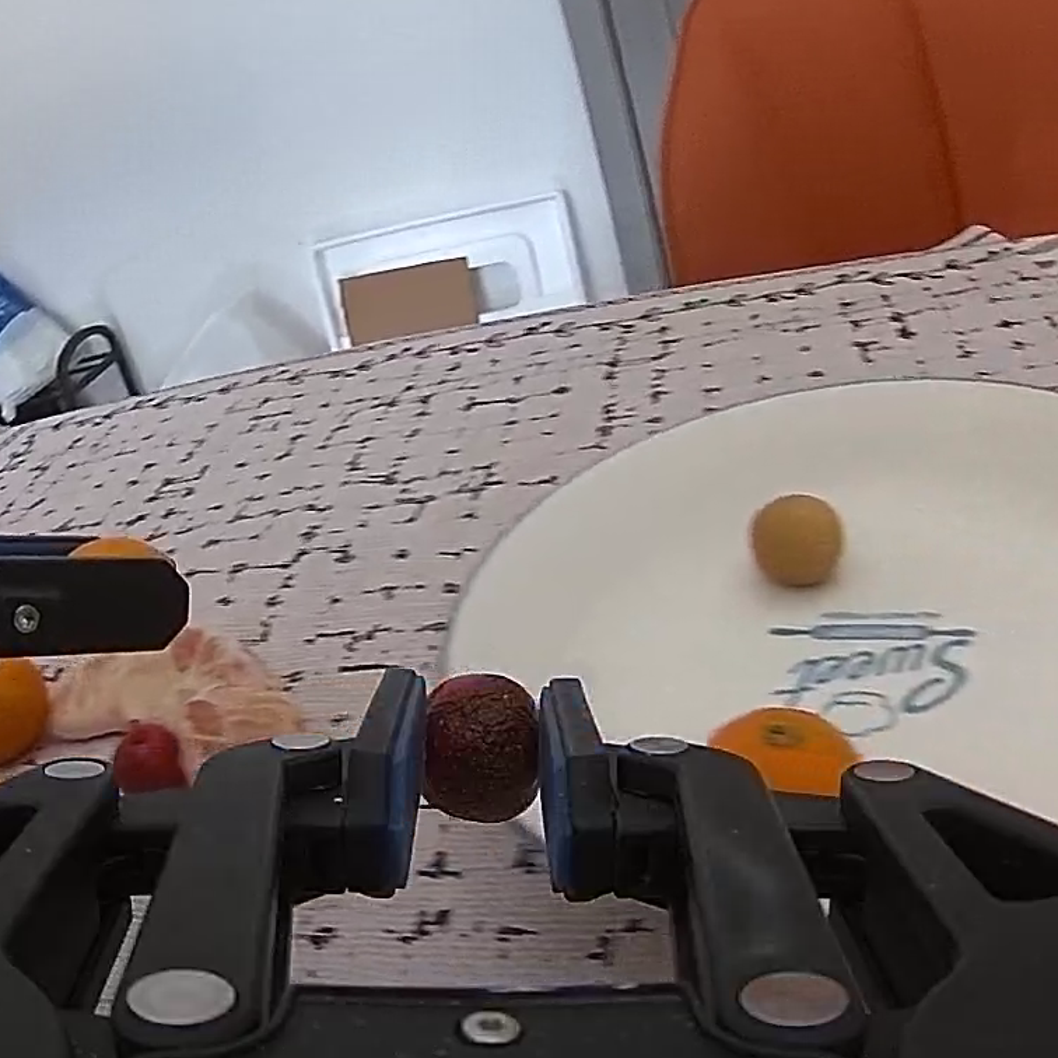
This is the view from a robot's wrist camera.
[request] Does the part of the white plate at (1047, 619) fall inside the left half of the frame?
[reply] no
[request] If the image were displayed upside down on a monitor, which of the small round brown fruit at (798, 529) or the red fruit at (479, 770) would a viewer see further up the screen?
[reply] the red fruit
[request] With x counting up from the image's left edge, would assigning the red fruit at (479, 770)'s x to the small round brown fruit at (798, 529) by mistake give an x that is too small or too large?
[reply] too small
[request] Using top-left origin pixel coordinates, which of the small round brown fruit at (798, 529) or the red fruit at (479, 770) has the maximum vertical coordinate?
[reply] the red fruit
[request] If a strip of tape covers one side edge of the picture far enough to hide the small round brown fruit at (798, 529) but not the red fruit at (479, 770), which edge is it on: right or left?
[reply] right
